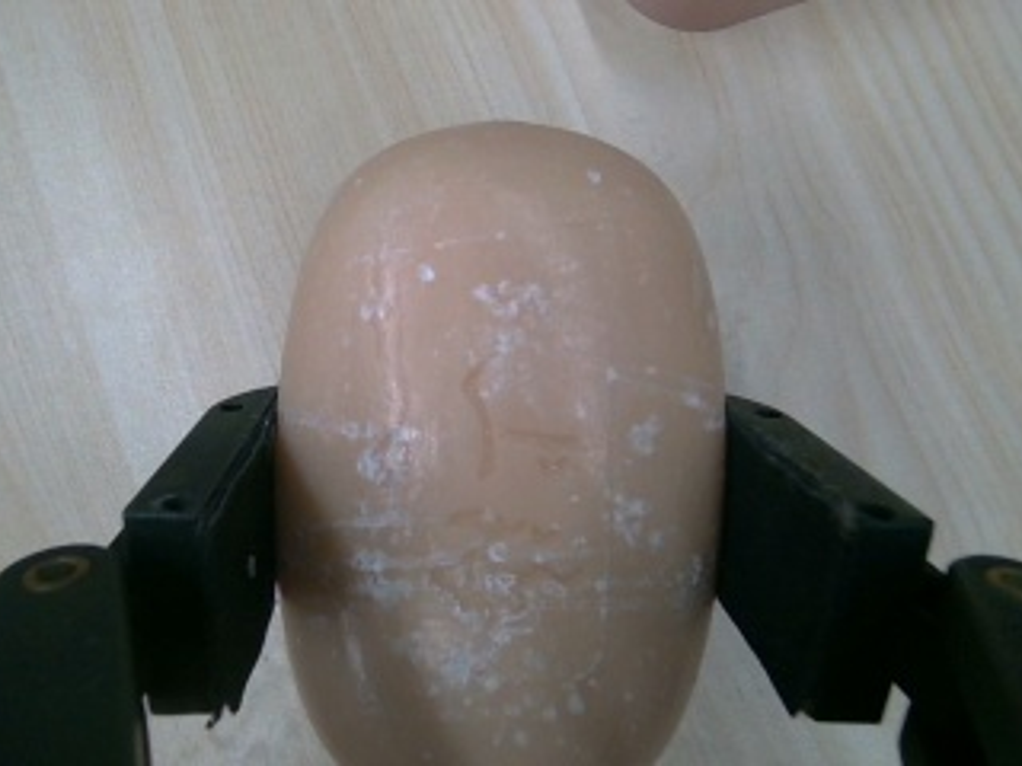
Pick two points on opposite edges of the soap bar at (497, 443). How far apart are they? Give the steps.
Actual size ≈ 5.1 cm
Endpoints: (279, 443), (720, 443)
Size in the image = 720 − 279 = 441 px
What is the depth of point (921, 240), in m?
0.15
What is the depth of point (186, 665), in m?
0.07
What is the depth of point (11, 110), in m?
0.16
